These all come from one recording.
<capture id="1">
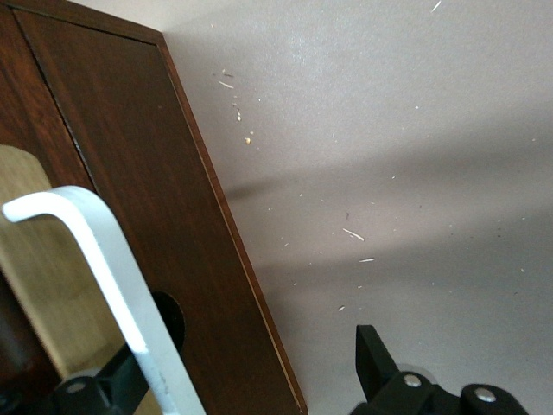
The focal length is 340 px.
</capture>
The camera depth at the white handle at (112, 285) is 119 mm.
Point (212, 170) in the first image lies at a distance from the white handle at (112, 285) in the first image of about 155 mm.
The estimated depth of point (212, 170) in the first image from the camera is 262 mm.
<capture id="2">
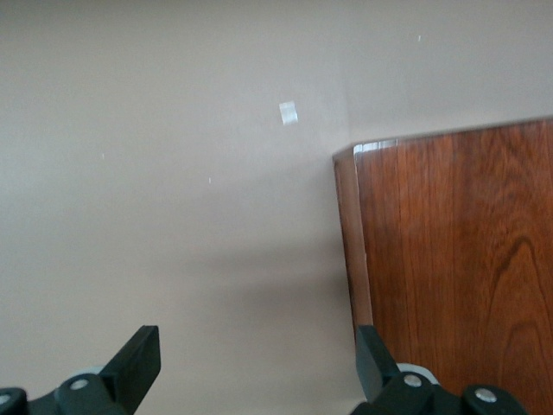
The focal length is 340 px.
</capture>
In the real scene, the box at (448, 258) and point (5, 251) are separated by 691 mm, point to point.
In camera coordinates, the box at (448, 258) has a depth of 333 mm.
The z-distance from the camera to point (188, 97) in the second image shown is 532 mm.
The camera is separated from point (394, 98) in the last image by 518 mm.
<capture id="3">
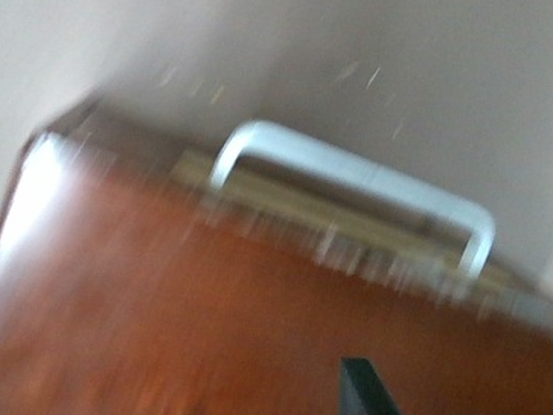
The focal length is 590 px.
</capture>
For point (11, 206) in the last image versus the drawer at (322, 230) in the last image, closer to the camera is point (11, 206) in the last image.
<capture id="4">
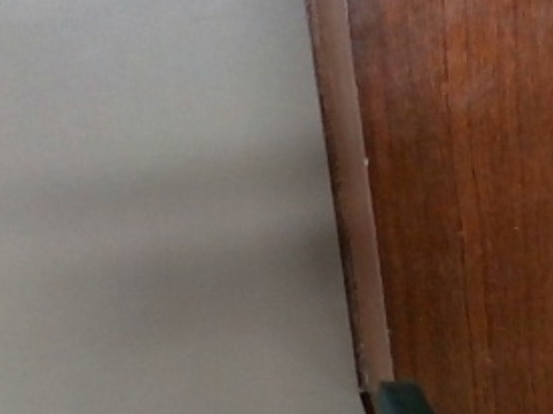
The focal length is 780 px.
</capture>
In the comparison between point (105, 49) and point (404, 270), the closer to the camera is point (404, 270).
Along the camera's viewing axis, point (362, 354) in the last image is 572 mm out.
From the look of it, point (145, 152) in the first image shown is 200 mm from the camera.
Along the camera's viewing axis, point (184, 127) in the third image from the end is 538 mm out.
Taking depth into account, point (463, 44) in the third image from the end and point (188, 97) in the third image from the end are 431 mm apart.
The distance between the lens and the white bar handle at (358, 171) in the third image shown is 342 mm.
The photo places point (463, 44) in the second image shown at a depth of 504 mm.
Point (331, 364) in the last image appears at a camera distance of 597 mm.
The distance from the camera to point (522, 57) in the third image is 497 mm.
